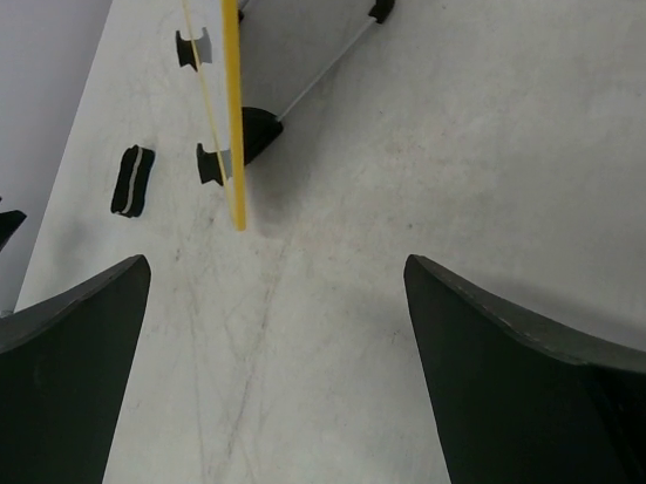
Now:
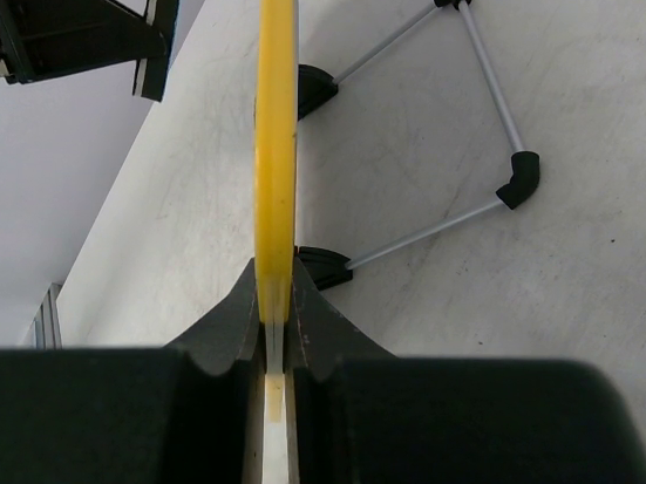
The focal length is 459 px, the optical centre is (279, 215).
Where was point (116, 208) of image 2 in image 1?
[60, 209]
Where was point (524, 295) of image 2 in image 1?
[401, 67]
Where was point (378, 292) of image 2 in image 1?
[304, 126]
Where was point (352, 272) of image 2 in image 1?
[282, 123]
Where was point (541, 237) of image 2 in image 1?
[403, 28]
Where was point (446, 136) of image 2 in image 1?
[329, 3]
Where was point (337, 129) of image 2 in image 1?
[248, 41]
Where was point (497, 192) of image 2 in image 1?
[369, 14]
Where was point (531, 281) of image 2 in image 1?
[404, 57]
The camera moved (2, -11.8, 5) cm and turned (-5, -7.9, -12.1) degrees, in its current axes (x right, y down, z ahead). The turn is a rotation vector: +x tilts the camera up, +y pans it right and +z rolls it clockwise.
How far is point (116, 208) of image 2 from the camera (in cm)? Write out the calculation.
Match in image 1: (60, 209)
Lens distortion: small
With the camera's turn undone = (60, 209) rotated by (5, 7.9, 12.1) degrees = (141, 133)
Shift in y = 133 - 208 = -75 px
Pixels from centre = 133 - 215 = -82 px
Depth = (focal length * move down - pixels from centre * move ahead) / shift = (459 * (-11.8) - (-82) * 5) / (-75) = (-5416.2 - (-410)) / (-75) = -5006.2 / (-75) = 66.7 cm
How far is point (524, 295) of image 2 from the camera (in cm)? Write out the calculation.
Match in image 1: (401, 67)
Lens distortion: small
With the camera's turn undone = (401, 67) rotated by (5, 7.9, 12.1) degrees = (512, 51)
Shift in y = 51 - 295 = -244 px
Pixels from centre = 51 - 215 = -164 px
Depth = (focal length * move down - pixels from centre * move ahead) / shift = (459 * (-11.8) - (-164) * 5) / (-244) = (-5416.2 - (-820)) / (-244) = -4596.2 / (-244) = 18.8 cm
